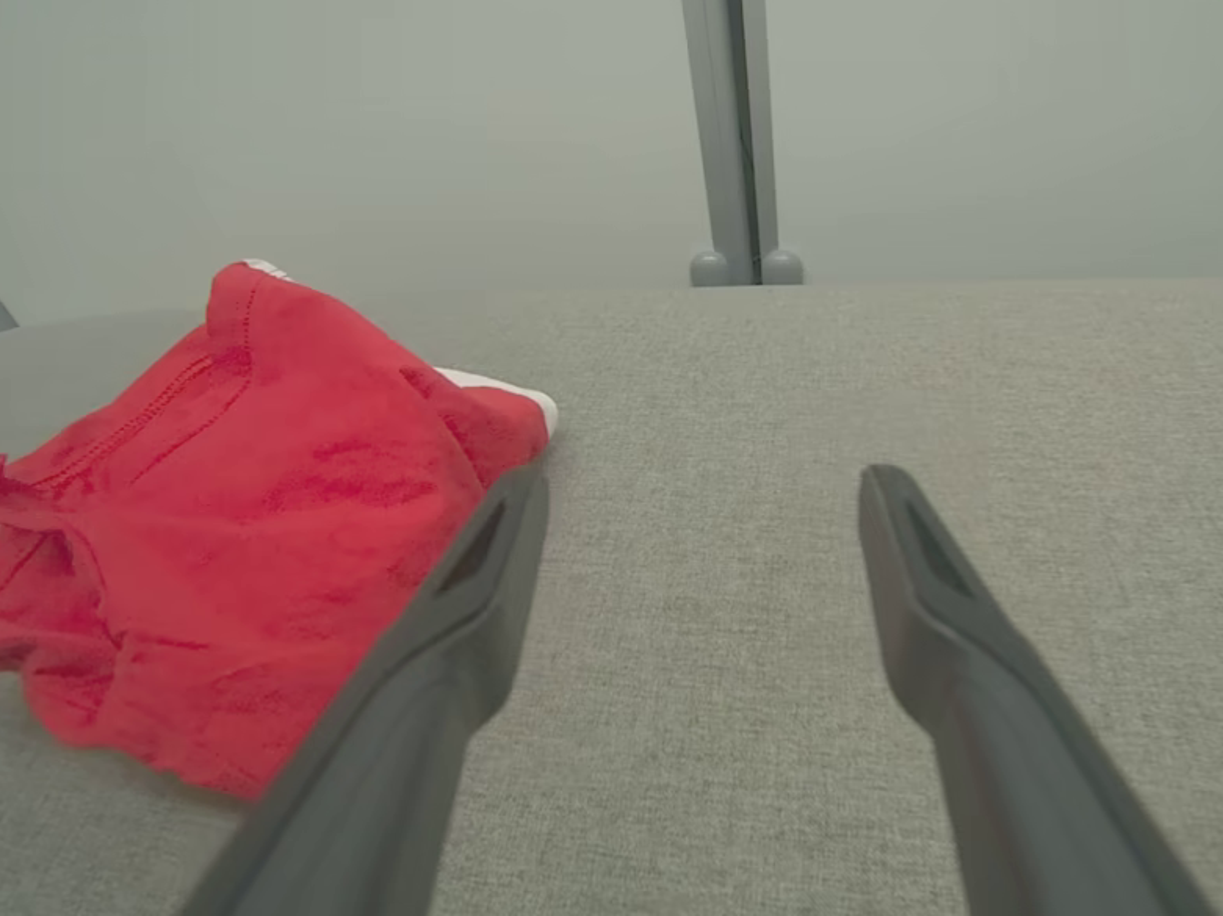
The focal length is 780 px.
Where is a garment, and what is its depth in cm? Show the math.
Pixel: (230, 519)
Opposite edges: (41, 720), (367, 323)
Apparent size = sqrt((367 - 41)**2 + (720 - 323)**2) = 514 px
Physical size ~ 14.4 cm
Depth = focal length * physical size / apparent size = 780 * 14.4 / 514 = 21.9 cm
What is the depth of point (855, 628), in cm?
22.8
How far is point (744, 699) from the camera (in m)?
0.21
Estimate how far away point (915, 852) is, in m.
0.18
